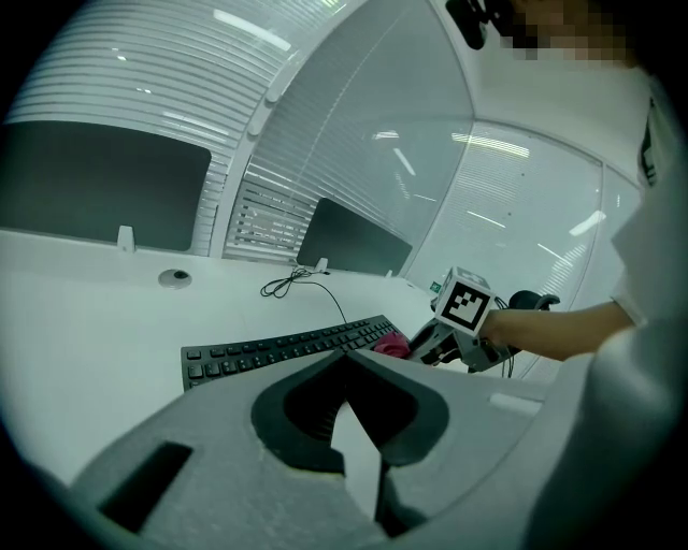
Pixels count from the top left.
Comparing the point at [292, 322] and the point at [259, 251], the more distant object is the point at [259, 251].
Going straight from the point at [292, 322] to the point at [332, 250] covers 36.1 centimetres.
Between the point at [478, 199] and the point at [332, 250], the one that comes first in depth is the point at [332, 250].
The distance between the lens and the point at [334, 173] is 49.5 centimetres.
Seen from the camera, the point at [225, 246] lies at a depth of 37.9 centimetres.
In this image, the depth of the point at [220, 266] is roughly 34.5 centimetres.
The straight-line distance between the point at [334, 173] and the point at [478, 199] is 115.2 centimetres.
